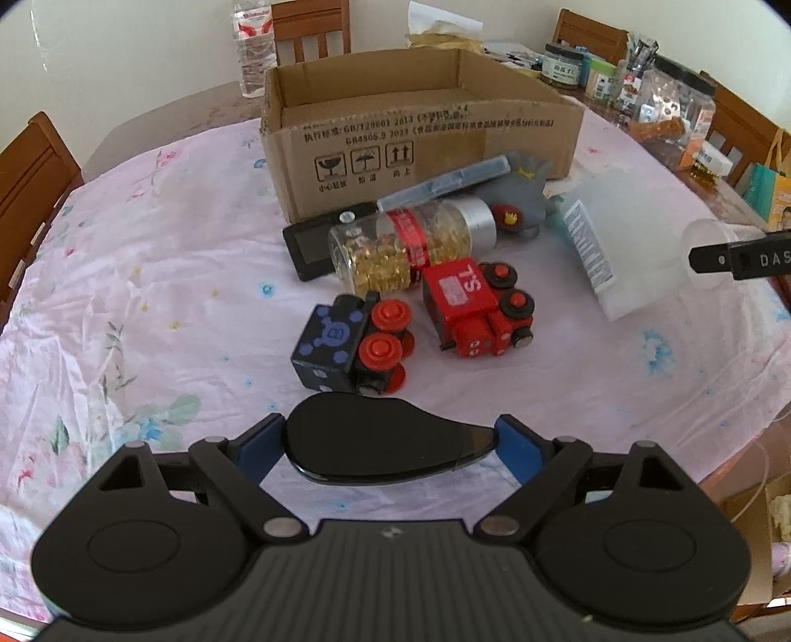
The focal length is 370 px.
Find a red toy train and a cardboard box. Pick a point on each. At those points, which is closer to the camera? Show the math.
Red toy train: pixel (476, 308), depth: about 17.6 cm
Cardboard box: pixel (355, 128), depth: about 20.6 cm
Comparison: 17.6 < 20.6
Closer to the camera: red toy train
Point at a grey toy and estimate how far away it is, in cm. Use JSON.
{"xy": [514, 197], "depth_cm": 21.3}
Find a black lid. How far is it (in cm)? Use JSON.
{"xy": [561, 50], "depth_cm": 43.6}
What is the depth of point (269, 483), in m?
0.152
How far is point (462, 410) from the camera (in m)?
0.173
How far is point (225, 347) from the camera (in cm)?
19.5
